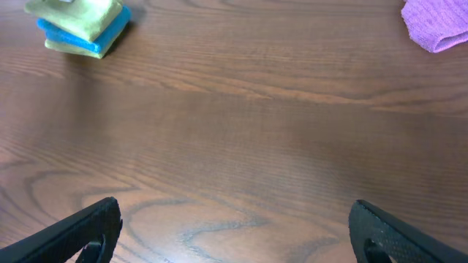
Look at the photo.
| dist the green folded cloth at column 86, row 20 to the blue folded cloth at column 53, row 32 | 9.5cm |
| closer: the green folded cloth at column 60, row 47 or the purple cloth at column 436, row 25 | The purple cloth |
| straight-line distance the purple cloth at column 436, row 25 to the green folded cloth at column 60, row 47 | 70.5cm |
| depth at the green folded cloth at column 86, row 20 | 46.1cm |
